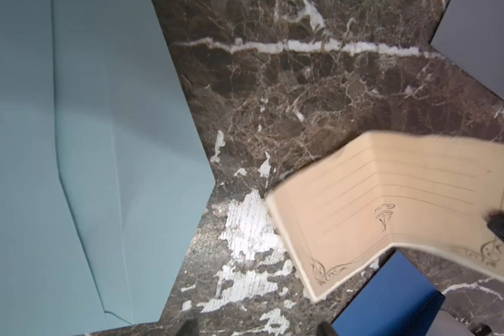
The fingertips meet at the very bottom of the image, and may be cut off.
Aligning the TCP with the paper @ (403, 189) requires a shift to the right.
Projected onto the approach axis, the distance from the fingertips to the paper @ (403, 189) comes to 12.1 cm.
